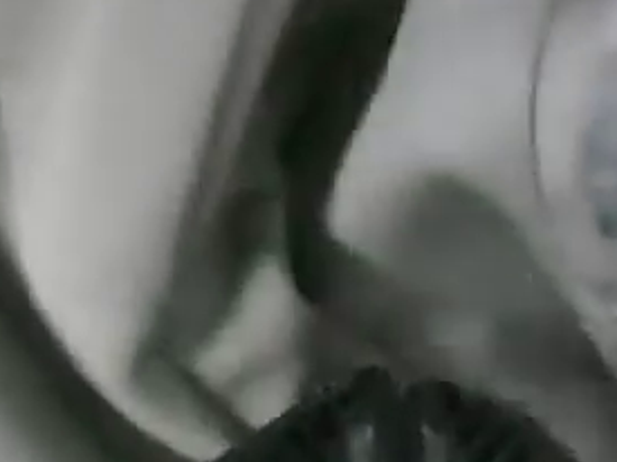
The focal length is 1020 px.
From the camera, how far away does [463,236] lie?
0.130 metres

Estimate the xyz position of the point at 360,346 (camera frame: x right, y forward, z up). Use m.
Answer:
(0.007, 0.144, -0.016)

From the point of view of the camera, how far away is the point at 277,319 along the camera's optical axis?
0.470 feet

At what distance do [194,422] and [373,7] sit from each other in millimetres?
66

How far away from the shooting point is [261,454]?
113 millimetres

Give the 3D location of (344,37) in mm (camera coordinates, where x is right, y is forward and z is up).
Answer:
(4, 124, 24)

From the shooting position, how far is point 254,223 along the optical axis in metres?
0.141

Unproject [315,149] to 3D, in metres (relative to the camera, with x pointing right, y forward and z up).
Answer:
(0.001, 0.133, 0.011)

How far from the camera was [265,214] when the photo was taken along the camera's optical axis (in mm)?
140

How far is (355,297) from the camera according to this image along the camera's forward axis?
5.57 inches

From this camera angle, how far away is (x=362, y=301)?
0.464 feet

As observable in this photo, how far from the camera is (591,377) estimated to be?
0.138m

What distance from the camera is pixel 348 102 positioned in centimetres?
12.8
